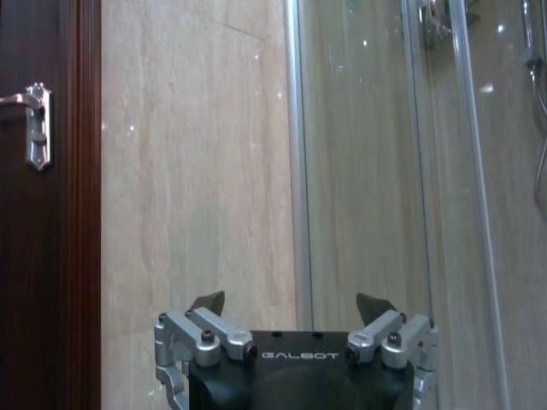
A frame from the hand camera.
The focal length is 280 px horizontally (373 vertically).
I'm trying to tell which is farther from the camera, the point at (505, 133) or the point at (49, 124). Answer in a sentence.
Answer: Between the point at (505, 133) and the point at (49, 124), the more distant from the lens is the point at (505, 133).
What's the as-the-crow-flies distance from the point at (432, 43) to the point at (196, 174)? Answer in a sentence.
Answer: Between the point at (432, 43) and the point at (196, 174), the distance is 573 millimeters.
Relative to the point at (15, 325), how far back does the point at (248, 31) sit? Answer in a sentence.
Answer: Depth-wise, the point at (248, 31) exceeds the point at (15, 325) by 238 millimeters.
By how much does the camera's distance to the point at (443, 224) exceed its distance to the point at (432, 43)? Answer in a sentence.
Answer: The front-to-back separation from the point at (432, 43) back to the point at (443, 224) is 781 millimeters.
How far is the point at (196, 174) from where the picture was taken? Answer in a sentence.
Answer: The picture puts the point at (196, 174) at a depth of 727 millimeters.
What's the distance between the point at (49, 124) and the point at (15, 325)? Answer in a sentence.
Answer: In the real scene, the point at (49, 124) and the point at (15, 325) are separated by 339 millimeters, point to point.
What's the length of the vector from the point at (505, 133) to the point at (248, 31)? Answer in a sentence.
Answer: Between the point at (505, 133) and the point at (248, 31), the distance is 1077 millimeters.
